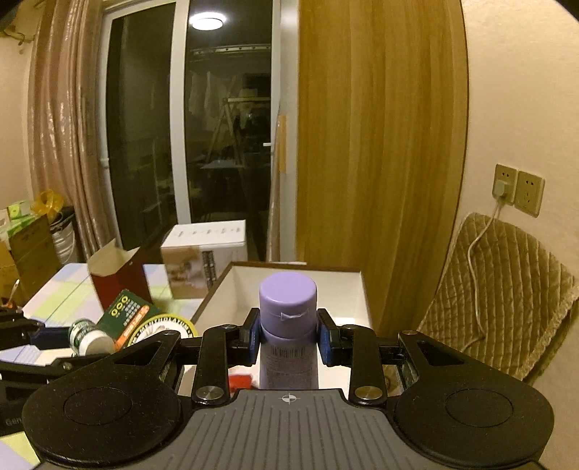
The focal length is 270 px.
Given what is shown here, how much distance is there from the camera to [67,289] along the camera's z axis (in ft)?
1.839

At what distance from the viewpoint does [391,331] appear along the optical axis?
905 mm

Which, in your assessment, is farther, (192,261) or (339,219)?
(339,219)

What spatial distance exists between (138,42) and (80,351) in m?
2.072

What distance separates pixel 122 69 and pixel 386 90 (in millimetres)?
1815

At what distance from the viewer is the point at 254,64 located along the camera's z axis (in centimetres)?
143.2

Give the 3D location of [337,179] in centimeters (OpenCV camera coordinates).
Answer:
(12.2, -18.0, 65.4)

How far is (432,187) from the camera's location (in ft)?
2.232

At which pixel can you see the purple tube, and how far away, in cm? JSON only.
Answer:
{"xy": [288, 325], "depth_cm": 10.9}

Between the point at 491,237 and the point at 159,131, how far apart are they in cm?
186.0

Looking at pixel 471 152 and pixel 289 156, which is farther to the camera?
pixel 289 156

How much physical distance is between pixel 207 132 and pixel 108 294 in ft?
4.969

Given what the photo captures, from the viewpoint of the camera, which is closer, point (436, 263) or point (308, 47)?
point (308, 47)

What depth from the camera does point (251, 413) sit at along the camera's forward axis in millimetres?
51

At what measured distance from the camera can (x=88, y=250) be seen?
1429 mm

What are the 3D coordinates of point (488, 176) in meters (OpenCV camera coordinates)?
(0.534, -0.198, 0.561)

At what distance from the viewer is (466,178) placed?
655 mm

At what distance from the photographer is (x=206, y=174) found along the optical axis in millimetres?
1738
